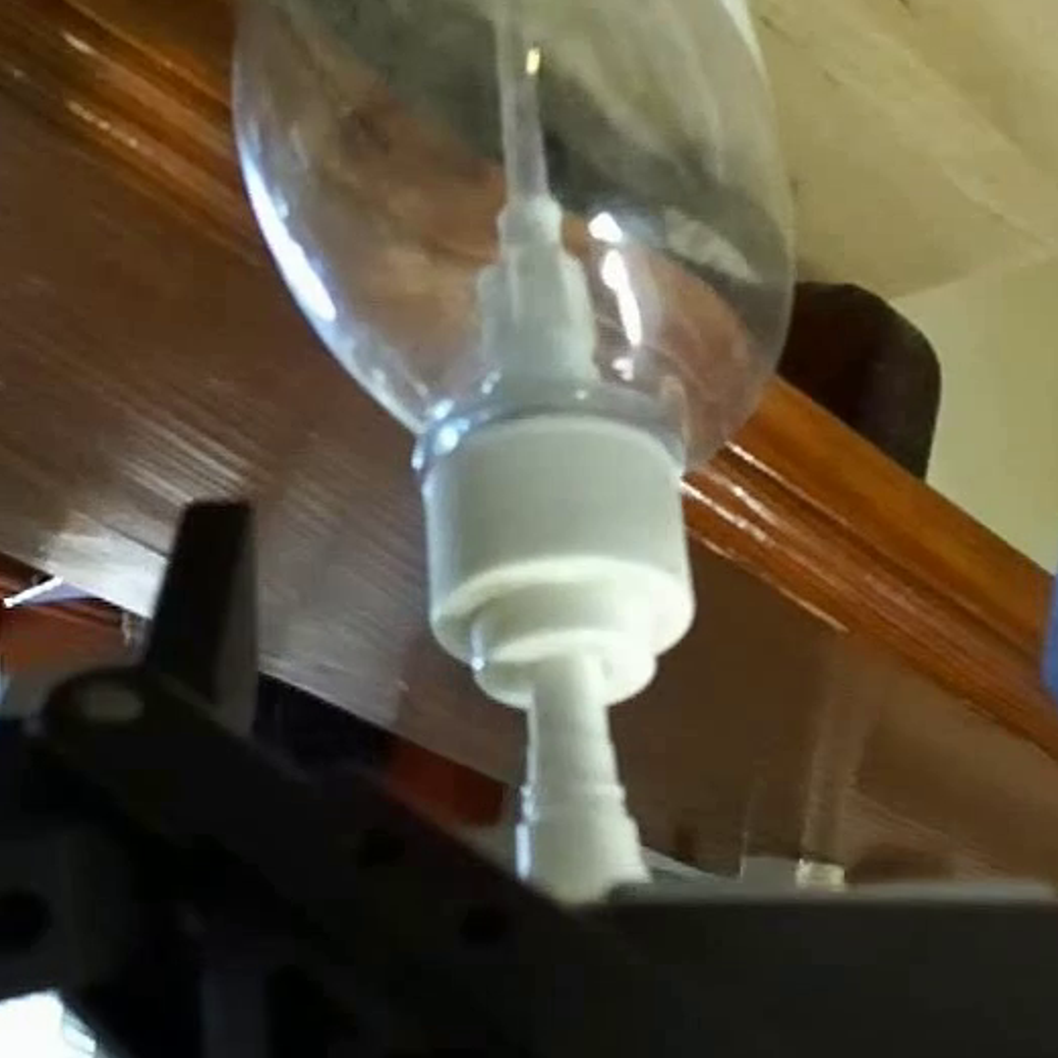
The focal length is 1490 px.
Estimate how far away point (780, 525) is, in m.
0.321
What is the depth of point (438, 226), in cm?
18.9
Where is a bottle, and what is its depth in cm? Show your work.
Pixel: (505, 96)
Edge pixels: (302, 308), (788, 204)
Span in pixels = sqrt((788 - 302)^2 + (308 - 204)^2) = 497 px
Actual span: about 6.9 cm
Depth = focal length * actual span / span in pixels = 1490 * 6.9 / 497 = 20.7 cm
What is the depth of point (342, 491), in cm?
35.7
